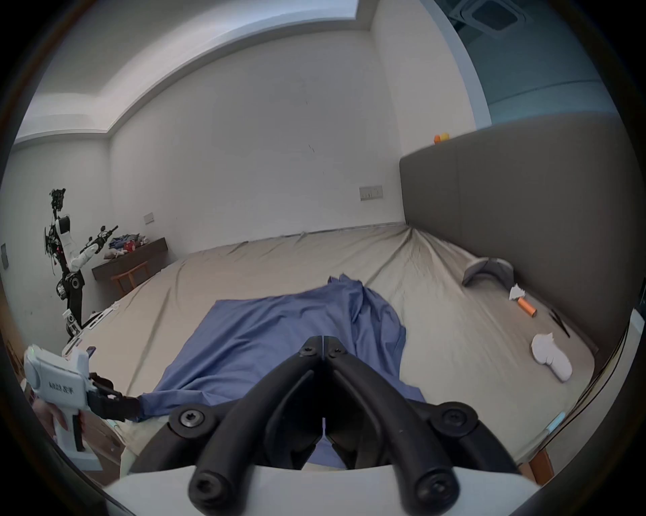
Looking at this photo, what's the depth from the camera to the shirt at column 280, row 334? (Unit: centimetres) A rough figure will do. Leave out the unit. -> 43
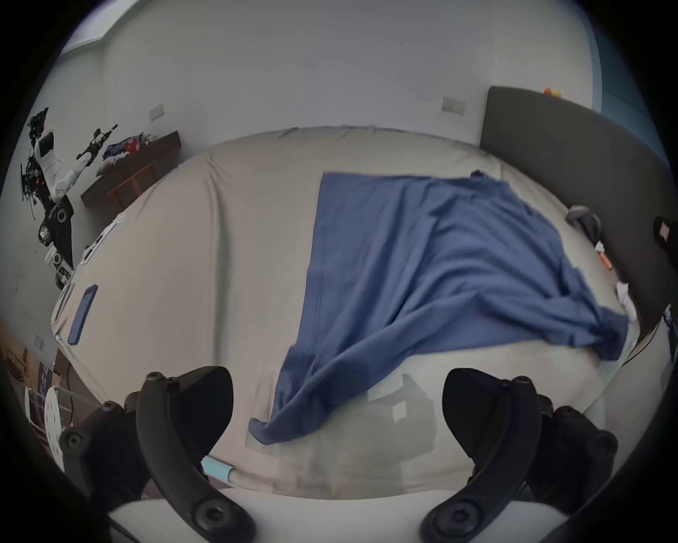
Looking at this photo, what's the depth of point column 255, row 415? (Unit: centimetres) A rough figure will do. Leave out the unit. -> 14
